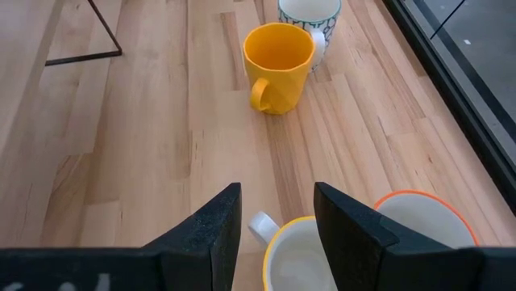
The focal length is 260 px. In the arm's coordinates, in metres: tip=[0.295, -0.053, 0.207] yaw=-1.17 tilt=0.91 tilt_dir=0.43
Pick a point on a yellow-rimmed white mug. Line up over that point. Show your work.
Yellow-rimmed white mug: pixel (296, 267)
Where the gripper would land: (277, 245)
Error right in the picture ≈ 0.019 m
Error up in the picture ≈ -0.008 m
Picture right, in the arm's axes = (cos(yaw), sin(yaw)) = (cos(-1.17), sin(-1.17)) = (0.390, -0.921)
Picture up, in the arm's axes = (-sin(yaw), cos(yaw)) = (0.921, 0.390)
Move = error right · picture right + error up · picture up = 0.019 · (0.390, -0.921) + (-0.008) · (0.921, 0.390) = (0.000, -0.021) m
New position = tip + move = (0.295, -0.053) + (0.000, -0.021) = (0.295, -0.074) m
Distance to move = √(0.000² + (-0.021)²) = 0.021 m
Lined up to begin with (within 0.02 m)? 0.021 ≥ 0.02, so no
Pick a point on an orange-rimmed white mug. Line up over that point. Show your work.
Orange-rimmed white mug: pixel (413, 207)
Where the gripper would land: (277, 245)
Error right in the picture ≈ 0.120 m
Error up in the picture ≈ 0.033 m
Picture right, in the arm's axes = (cos(yaw), sin(yaw)) = (cos(-1.17), sin(-1.17)) = (0.390, -0.921)
Picture up, in the arm's axes = (-sin(yaw), cos(yaw)) = (0.921, 0.390)
Move = error right · picture right + error up · picture up = 0.120 · (0.390, -0.921) + 0.033 · (0.921, 0.390) = (0.077, -0.098) m
New position = tip + move = (0.295, -0.053) + (0.077, -0.098) = (0.372, -0.151) m
Distance to move = √(0.077² + (-0.098)²) = 0.125 m
Lined up to begin with (within 0.02 m)? 0.125 ≥ 0.02, so no
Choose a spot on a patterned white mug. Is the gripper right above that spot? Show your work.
Patterned white mug: pixel (312, 14)
Where the gripper would land: (277, 245)
Error right in the picture ≈ 0.057 m
Error up in the picture ≈ 0.289 m
Picture right, in the arm's axes = (cos(yaw), sin(yaw)) = (cos(-1.17), sin(-1.17)) = (0.390, -0.921)
Picture up, in the arm's axes = (-sin(yaw), cos(yaw)) = (0.921, 0.390)
Move = error right · picture right + error up · picture up = 0.057 · (0.390, -0.921) + 0.289 · (0.921, 0.390) = (0.288, 0.060) m
New position = tip + move = (0.295, -0.053) + (0.288, 0.060) = (0.583, 0.007) m
Distance to move = √(0.288² + 0.060²) = 0.294 m
Lined up (within 0.02 m)? 0.294 ≥ 0.02, so no
